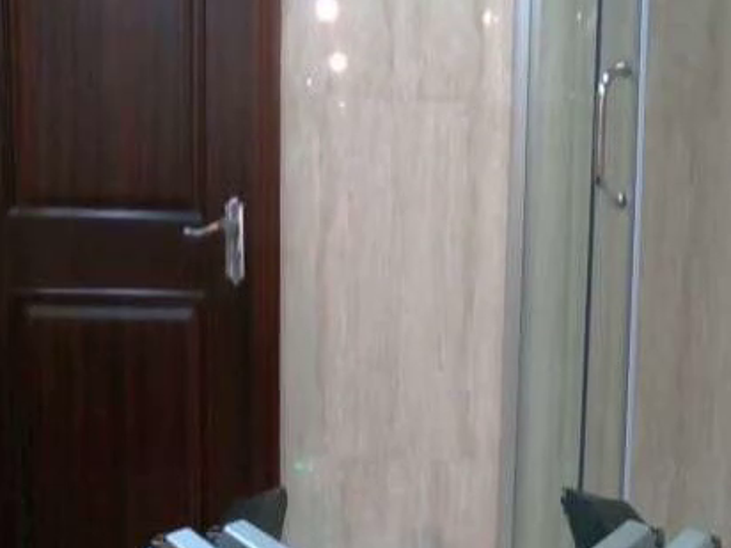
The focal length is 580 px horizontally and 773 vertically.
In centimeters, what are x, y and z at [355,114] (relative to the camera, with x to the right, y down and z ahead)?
(-1.9, -25.9, 126.5)

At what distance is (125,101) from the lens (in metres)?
1.342

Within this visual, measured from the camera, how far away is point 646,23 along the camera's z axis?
2.695ft

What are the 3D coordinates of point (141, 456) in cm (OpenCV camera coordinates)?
(-52.4, 32.2, 136.2)

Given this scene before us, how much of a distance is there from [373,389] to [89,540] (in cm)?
72.8

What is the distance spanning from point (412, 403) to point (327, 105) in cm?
52.4

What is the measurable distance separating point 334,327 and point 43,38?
806 millimetres

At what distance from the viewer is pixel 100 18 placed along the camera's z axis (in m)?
1.337

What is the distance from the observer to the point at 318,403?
4.181 ft

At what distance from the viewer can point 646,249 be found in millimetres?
1310

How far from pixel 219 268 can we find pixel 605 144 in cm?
86.7

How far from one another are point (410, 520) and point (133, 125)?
0.918m

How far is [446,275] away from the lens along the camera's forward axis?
127.9cm

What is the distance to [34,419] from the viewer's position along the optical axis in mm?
1351

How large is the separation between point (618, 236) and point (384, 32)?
625 mm

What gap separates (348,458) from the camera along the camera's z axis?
1.278 metres

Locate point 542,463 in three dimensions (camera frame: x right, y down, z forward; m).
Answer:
(0.402, 0.323, 1.273)

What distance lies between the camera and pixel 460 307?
128.1 cm
